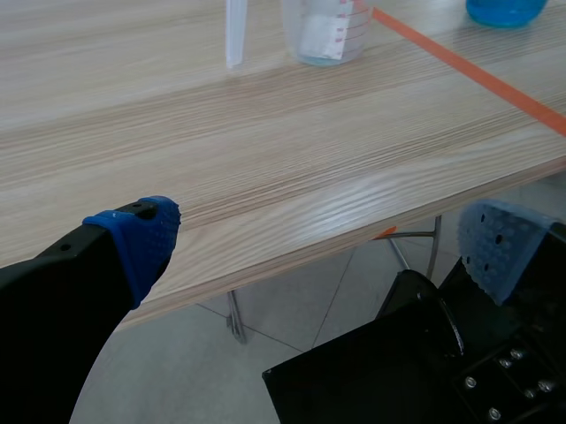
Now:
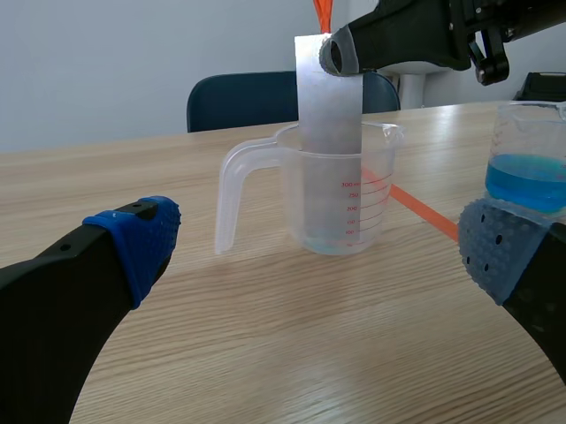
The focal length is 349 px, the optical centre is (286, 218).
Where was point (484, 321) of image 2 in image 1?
[439, 102]
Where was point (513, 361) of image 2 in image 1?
[453, 122]
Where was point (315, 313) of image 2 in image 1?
[312, 103]
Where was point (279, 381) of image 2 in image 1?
[289, 139]
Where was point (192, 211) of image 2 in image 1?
[199, 42]
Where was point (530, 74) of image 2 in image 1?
out of view
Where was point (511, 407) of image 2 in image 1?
[445, 143]
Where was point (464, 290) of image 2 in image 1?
[429, 84]
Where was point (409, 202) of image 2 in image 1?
[394, 25]
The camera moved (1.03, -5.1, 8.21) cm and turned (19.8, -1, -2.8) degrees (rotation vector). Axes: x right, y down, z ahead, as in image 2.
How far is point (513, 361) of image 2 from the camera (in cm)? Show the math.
Same point in image 1: (453, 122)
Lens distortion: small
Corrected for the turn = (453, 122) rotated by (-19.8, 1, 2.8) degrees = (457, 253)
Shift in y = 253 - 361 = -108 px
Pixels from centre = 253 - 218 = 35 px
Depth = (focal length * move down - pixels from centre * move ahead) / shift = (349 * (-5.1) - 35 * 8.21) / (-108) = (-1779.9 - 287.35) / (-108) = -2067.25 / (-108) = 19.1 cm
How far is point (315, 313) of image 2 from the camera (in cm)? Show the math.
Same point in image 1: (312, 103)
Lens distortion: small
Corrected for the turn = (312, 103) rotated by (-19.8, 1, 2.8) degrees = (319, 229)
Shift in y = 229 - 313 = -84 px
Pixels from centre = 229 - 218 = 11 px
Depth = (focal length * move down - pixels from centre * move ahead) / shift = (349 * (-5.1) - 11 * 8.21) / (-84) = (-1779.9 - 90.31) / (-84) = -1870.21 / (-84) = 22.3 cm
